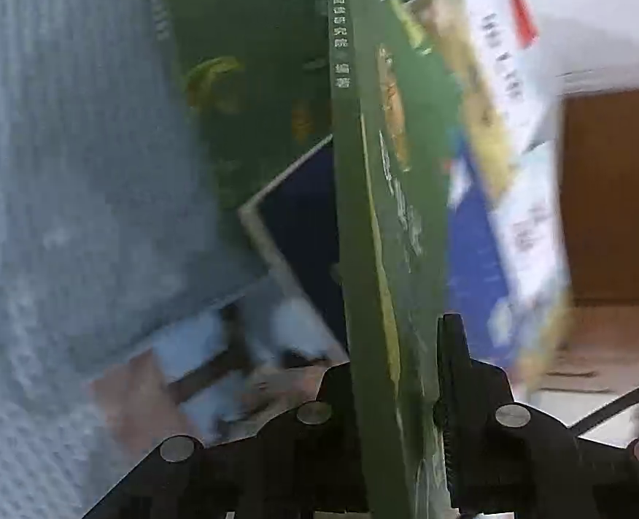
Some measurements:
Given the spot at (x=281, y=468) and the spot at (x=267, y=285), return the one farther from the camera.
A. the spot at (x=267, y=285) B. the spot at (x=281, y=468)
A
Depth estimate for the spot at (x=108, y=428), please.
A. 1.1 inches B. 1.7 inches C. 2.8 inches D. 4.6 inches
D
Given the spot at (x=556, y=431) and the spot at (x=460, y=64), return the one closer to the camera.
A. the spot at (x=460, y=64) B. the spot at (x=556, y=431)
B
